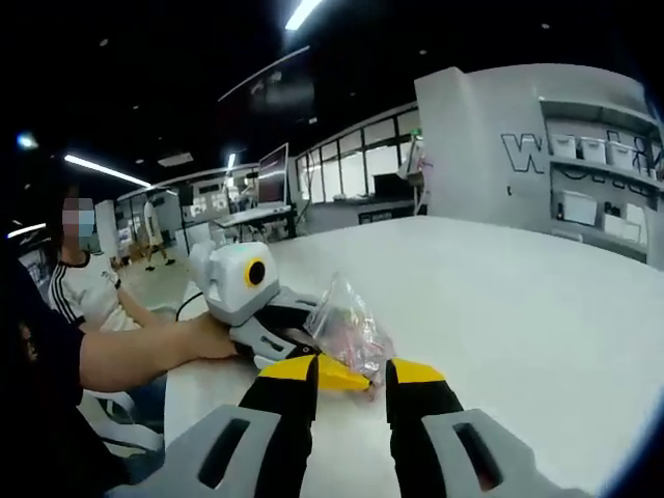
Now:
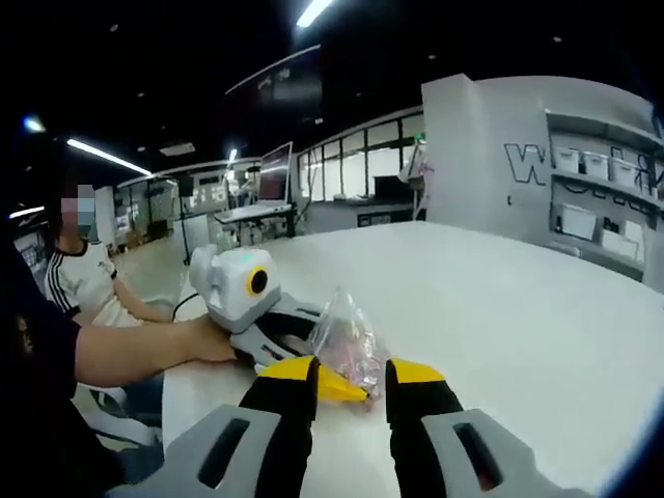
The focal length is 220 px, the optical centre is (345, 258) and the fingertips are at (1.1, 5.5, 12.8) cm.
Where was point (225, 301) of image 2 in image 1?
[223, 293]
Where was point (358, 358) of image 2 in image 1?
[358, 345]
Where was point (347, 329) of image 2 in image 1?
[346, 317]
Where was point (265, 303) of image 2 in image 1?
[264, 296]
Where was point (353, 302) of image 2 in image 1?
[351, 289]
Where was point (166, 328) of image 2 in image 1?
[167, 327]
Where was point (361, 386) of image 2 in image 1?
[362, 373]
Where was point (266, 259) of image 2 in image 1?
[263, 251]
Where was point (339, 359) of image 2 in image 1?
[339, 346]
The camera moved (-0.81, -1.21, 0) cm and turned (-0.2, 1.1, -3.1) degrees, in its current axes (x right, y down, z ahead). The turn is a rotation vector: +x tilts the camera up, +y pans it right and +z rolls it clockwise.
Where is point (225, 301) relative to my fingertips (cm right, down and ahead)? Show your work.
In image 1: (223, 293)
Lens distortion: too large to triangulate
Depth by eye ≈ 16.5 cm
Right of the camera ≈ -10.3 cm
Down from the camera ≈ 3.6 cm
Offset = (right, down, depth) - fingertips = (-10.3, 3.6, 16.5) - (1.1, 5.5, 12.8) = (-11.4, -1.9, 3.7) cm
Between the fingers? no
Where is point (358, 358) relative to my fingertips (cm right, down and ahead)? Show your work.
In image 1: (358, 345)
Lens distortion: too large to triangulate
Depth by eye ≈ 16.2 cm
Right of the camera ≈ 1.0 cm
Down from the camera ≈ 7.9 cm
Offset = (right, down, depth) - fingertips = (1.0, 7.9, 16.2) - (1.1, 5.5, 12.8) = (-0.1, 2.4, 3.4) cm
Between the fingers? no
